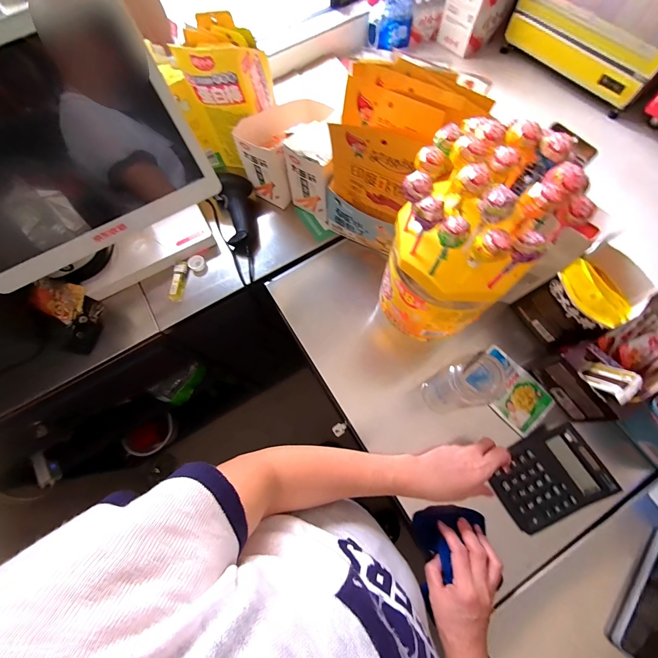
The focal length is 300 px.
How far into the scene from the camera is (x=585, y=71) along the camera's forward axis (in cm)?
166.5

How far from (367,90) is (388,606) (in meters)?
0.561

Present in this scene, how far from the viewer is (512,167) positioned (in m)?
0.233

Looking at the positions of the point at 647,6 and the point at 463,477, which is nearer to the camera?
the point at 463,477

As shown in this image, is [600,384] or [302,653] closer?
[302,653]

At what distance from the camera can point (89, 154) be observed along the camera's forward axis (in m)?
0.721

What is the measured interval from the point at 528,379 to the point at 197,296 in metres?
0.666

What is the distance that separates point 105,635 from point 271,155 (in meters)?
0.560

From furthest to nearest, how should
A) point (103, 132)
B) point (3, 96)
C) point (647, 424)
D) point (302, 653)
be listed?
point (3, 96) → point (103, 132) → point (647, 424) → point (302, 653)

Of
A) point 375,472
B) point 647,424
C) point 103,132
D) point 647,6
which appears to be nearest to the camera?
point 375,472

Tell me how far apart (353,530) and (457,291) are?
296 millimetres

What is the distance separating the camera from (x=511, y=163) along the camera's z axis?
23.1cm

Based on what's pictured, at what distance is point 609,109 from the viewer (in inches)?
66.62

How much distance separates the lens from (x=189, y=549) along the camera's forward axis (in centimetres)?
18.3

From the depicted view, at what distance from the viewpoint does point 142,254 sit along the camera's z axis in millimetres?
543

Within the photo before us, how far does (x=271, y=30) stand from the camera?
168.3 cm

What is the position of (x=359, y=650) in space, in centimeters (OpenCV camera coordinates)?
(1.8, 18.5, 17.2)

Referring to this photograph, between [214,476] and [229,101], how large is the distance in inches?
22.54

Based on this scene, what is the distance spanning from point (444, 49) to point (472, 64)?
0.220 metres

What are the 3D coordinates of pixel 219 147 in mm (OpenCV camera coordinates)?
(-217, -359, 592)

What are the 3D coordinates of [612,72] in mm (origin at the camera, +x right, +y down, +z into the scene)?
(1516, -1368, 1598)

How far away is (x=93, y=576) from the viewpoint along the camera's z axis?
0.455ft

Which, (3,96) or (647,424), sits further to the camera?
(3,96)
